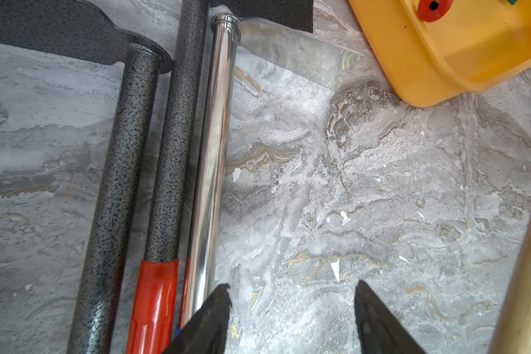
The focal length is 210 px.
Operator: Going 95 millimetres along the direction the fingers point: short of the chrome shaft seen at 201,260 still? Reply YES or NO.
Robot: NO.
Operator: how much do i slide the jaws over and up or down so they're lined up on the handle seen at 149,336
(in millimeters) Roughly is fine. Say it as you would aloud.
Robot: Left ninety-three millimetres / down sixty-two millimetres.
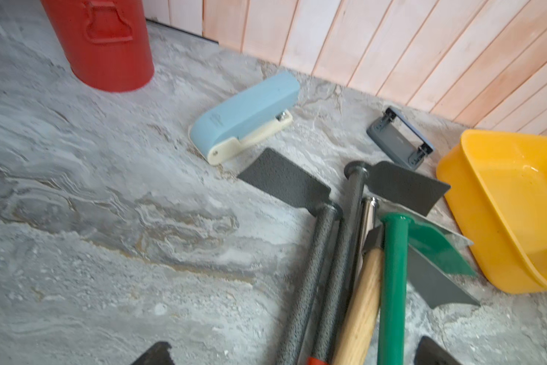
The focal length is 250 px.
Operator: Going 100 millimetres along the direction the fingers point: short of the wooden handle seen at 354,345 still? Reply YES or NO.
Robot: NO.
